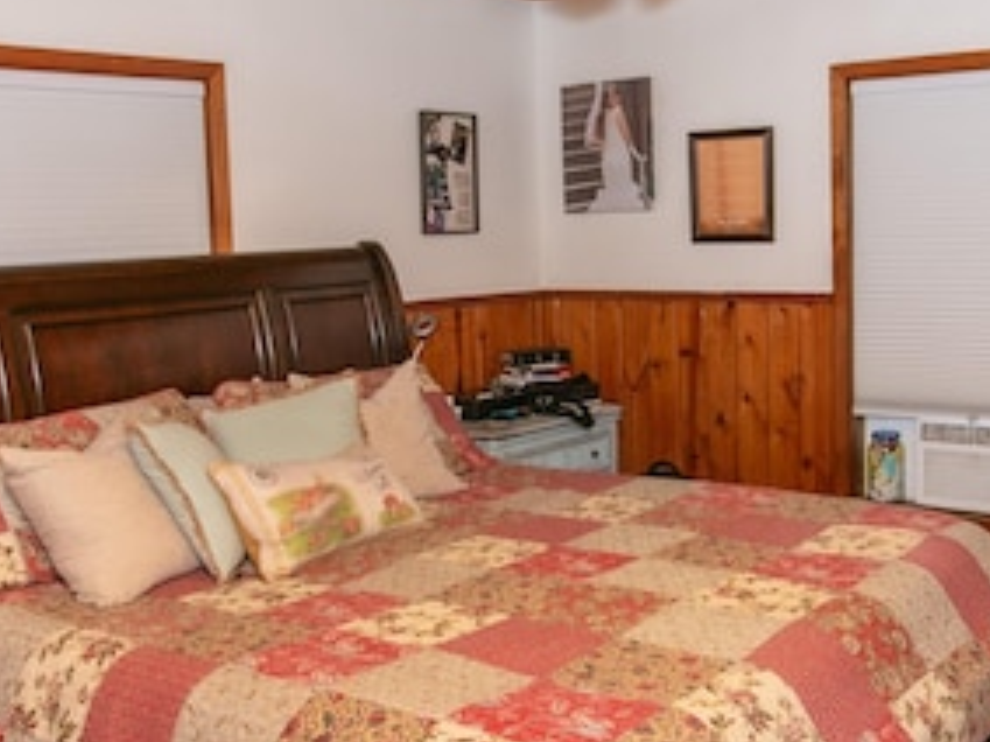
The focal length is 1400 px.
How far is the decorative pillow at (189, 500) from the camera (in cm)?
327.7
